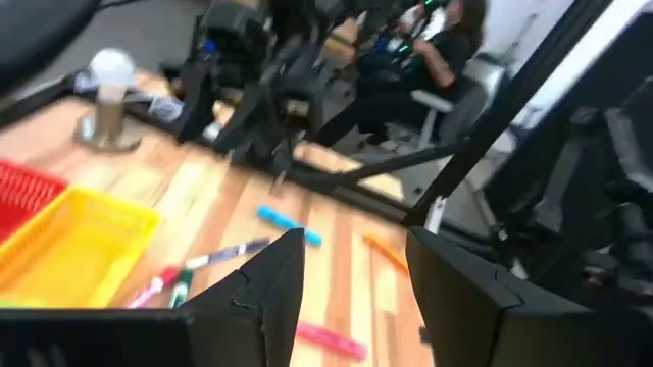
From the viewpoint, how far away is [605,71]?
2.261 metres

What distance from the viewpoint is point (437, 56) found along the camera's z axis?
202.3 cm

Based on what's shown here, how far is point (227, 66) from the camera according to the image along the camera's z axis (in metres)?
0.342

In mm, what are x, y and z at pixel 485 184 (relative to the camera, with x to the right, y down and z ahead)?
(1496, -25, 3145)

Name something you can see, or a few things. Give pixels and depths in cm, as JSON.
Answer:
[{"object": "table", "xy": [342, 240], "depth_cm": 61.6}]

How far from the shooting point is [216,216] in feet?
1.751

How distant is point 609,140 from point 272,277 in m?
0.747

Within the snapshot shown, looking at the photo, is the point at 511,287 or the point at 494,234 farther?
the point at 494,234

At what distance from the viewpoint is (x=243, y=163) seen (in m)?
0.658

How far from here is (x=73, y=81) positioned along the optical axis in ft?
1.968

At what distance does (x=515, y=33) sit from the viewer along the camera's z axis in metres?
3.486

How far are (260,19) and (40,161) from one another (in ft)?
1.306

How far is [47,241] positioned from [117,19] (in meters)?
3.265

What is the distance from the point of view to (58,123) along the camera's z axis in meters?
0.539

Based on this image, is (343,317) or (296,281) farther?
(343,317)

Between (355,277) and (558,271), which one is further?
(558,271)

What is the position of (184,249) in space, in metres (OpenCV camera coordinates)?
(-0.204, 0.088, 0.464)

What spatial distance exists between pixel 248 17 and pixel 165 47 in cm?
301.6
